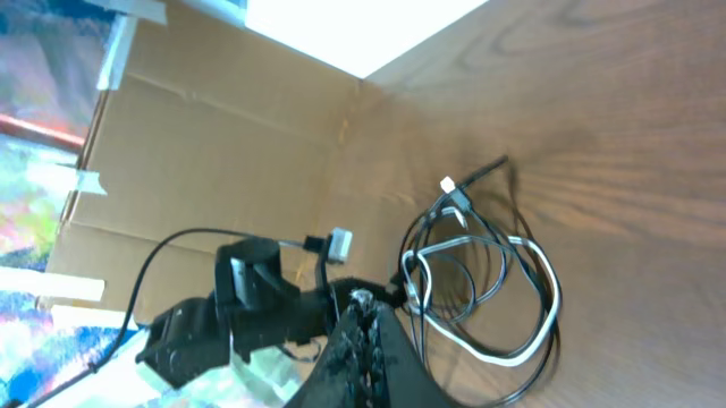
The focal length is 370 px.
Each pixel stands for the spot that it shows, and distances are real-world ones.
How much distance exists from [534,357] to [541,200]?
0.512ft

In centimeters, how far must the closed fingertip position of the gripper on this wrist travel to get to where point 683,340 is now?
27.2

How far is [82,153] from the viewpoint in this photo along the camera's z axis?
87.8cm

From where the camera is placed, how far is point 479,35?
58.1 centimetres

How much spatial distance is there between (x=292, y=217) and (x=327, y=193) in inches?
4.91

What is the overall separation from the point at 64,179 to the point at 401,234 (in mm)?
821

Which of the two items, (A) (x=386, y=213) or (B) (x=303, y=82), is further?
(B) (x=303, y=82)

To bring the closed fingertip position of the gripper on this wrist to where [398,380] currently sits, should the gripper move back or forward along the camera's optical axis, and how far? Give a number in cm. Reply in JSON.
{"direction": "back", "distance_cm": 3.6}

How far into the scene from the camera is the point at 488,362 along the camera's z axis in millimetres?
388

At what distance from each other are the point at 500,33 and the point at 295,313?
0.477 m

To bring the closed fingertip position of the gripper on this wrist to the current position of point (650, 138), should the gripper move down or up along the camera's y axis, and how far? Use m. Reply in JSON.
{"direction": "up", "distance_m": 0.087}

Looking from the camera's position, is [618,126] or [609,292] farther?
[618,126]

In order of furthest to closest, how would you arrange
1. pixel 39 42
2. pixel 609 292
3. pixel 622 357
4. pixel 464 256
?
pixel 39 42
pixel 464 256
pixel 609 292
pixel 622 357

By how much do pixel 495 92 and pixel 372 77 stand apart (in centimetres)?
56.8

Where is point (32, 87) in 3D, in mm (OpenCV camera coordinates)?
(-751, -263, 836)

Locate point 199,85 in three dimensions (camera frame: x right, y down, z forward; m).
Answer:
(-0.418, -0.304, 0.953)

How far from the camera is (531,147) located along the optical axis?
416 millimetres

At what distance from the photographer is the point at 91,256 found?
90.1 centimetres

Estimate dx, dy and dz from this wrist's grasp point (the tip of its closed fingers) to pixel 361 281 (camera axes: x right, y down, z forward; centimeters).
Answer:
(0.2, 5.9, 34.3)

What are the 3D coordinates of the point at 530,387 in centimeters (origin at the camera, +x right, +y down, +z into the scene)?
(15.7, 17.1, 33.7)

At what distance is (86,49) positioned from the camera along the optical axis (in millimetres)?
864

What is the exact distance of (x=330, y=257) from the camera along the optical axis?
0.447 m

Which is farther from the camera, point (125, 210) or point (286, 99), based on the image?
point (286, 99)

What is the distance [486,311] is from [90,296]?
37.77 inches

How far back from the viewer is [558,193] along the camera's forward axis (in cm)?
36.8

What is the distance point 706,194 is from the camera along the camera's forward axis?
25.7 centimetres

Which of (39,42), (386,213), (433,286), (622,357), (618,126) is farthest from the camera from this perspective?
(39,42)
